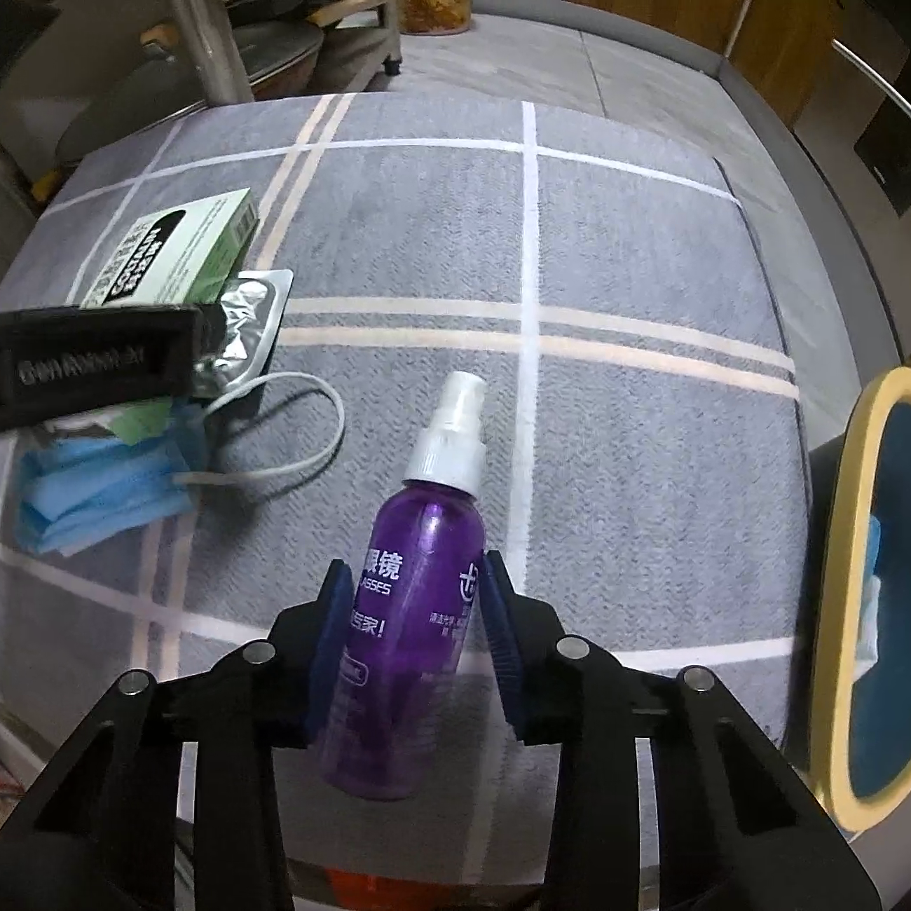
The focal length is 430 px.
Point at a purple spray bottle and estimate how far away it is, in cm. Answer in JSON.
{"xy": [411, 631], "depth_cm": 10.1}
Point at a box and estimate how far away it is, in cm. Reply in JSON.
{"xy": [172, 245], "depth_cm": 14.1}
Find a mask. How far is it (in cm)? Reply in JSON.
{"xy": [95, 497], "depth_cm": 11.5}
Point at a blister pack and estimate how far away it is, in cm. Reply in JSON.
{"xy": [249, 315], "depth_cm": 15.6}
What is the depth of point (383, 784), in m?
0.091
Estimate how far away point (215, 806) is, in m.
0.040
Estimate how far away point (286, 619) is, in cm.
9.0
